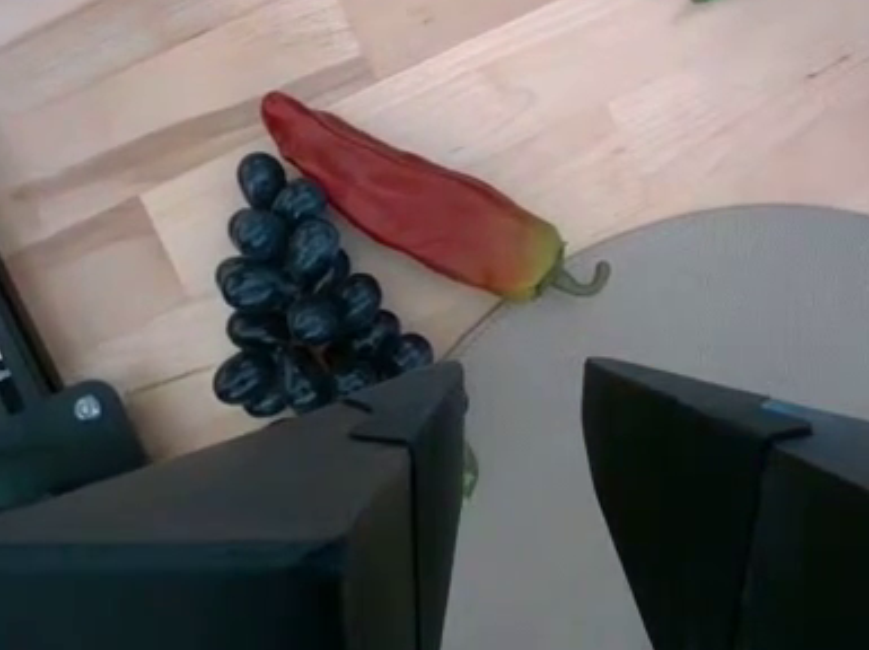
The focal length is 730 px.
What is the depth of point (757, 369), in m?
0.31
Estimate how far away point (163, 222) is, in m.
0.29
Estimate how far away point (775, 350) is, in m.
0.31
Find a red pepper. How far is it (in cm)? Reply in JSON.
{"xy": [420, 206], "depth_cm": 27.1}
